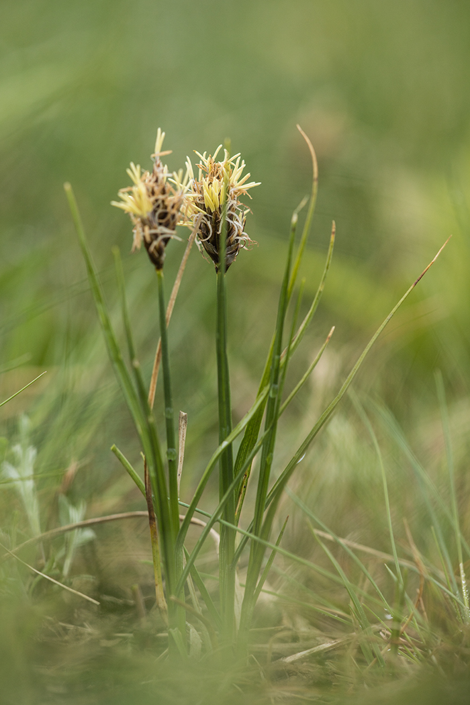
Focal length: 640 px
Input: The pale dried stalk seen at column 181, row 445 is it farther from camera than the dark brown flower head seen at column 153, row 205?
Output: Yes
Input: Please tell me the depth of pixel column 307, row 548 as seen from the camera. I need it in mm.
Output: 162 mm from the camera.
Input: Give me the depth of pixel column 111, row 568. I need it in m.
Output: Around 0.15 m.
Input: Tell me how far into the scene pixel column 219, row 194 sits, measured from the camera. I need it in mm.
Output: About 112 mm from the camera.
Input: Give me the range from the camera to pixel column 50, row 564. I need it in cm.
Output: Roughly 13 cm from the viewpoint.
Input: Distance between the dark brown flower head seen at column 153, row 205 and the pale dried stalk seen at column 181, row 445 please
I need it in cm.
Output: approx 5 cm
